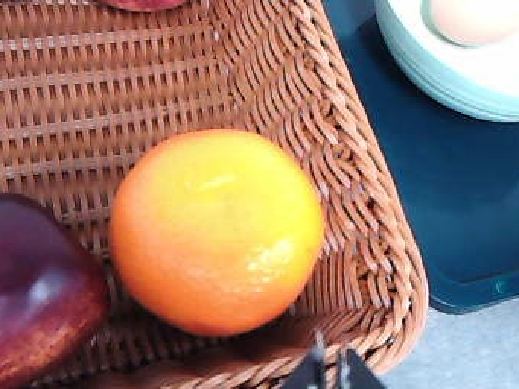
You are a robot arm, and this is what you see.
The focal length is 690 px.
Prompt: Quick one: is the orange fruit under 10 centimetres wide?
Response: Yep

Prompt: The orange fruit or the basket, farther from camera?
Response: basket

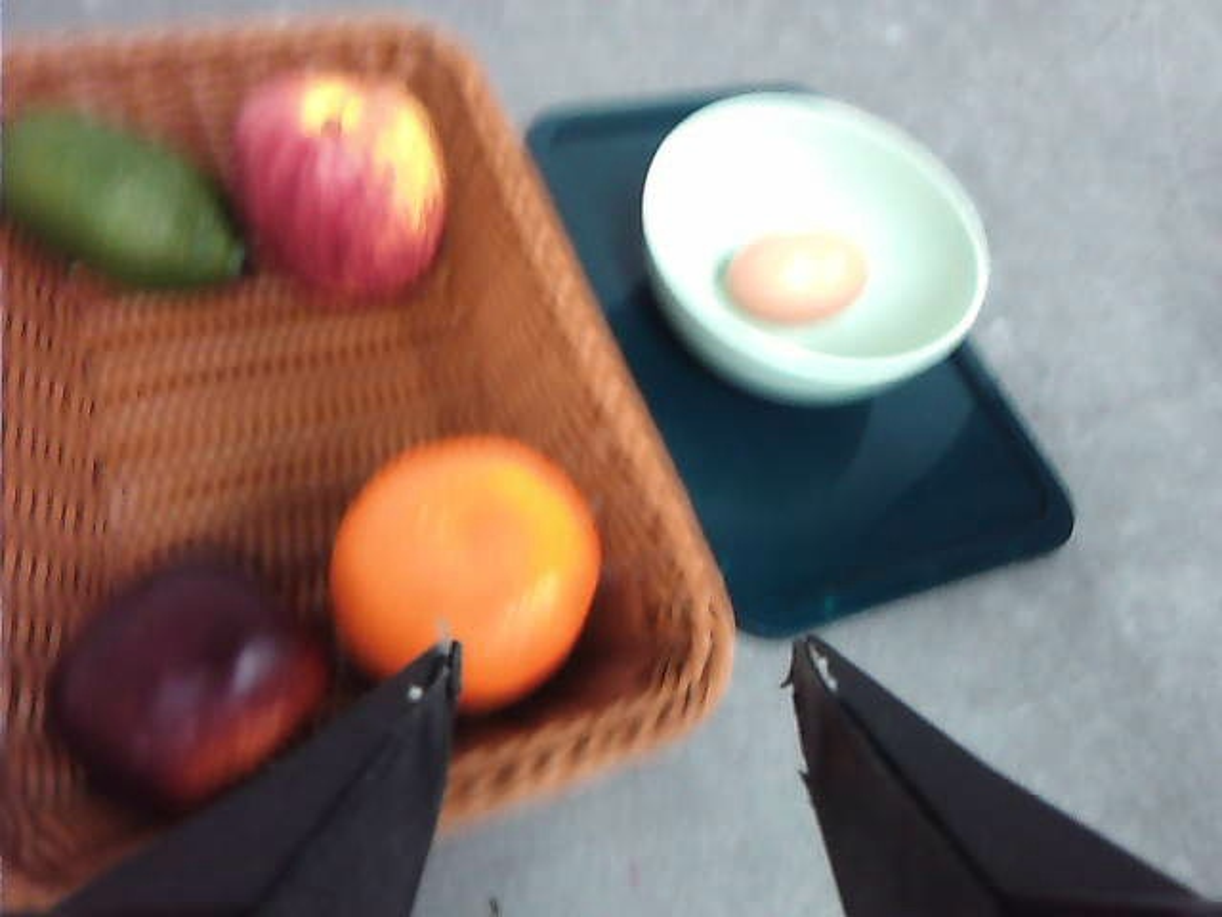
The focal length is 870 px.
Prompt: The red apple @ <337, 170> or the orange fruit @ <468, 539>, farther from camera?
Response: red apple

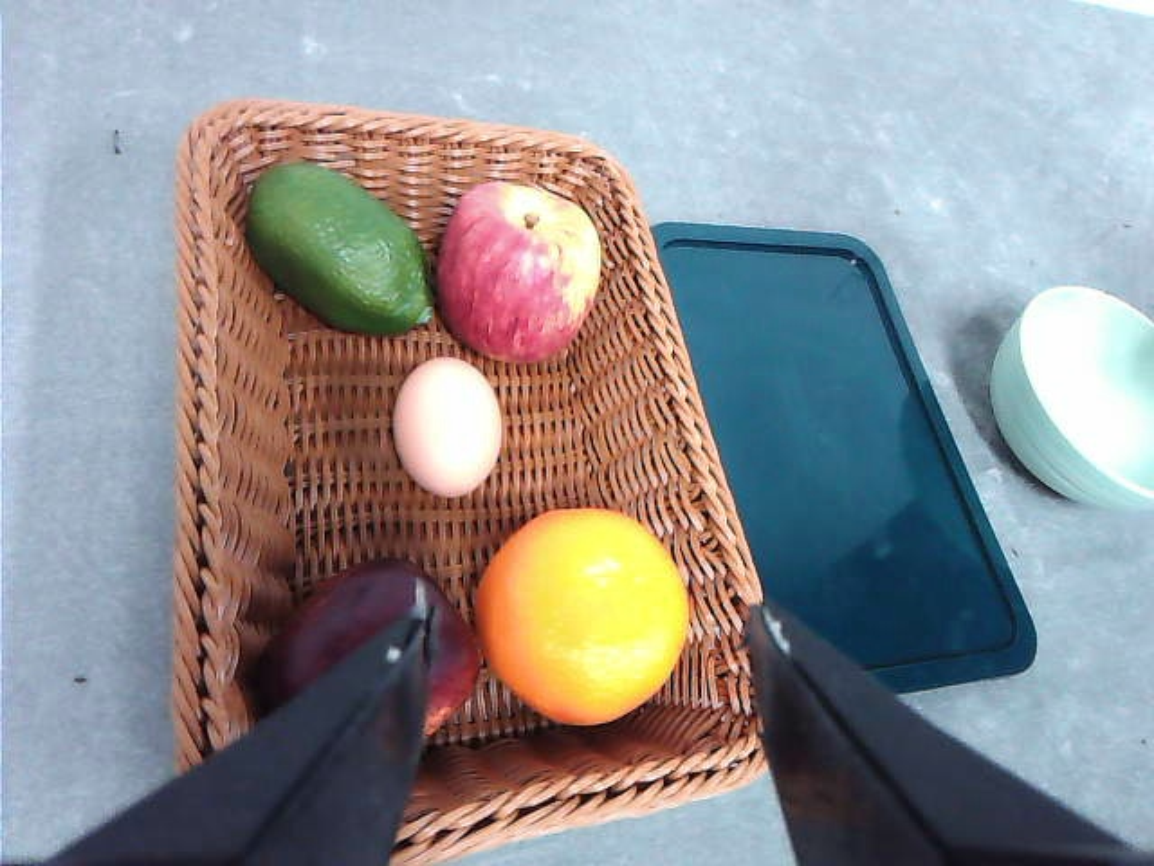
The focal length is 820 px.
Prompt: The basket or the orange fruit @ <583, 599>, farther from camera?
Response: basket

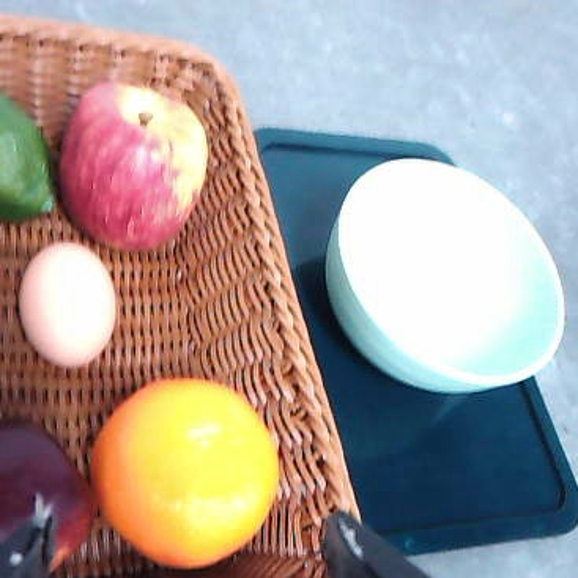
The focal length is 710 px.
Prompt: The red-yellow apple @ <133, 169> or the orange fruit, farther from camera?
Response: red-yellow apple

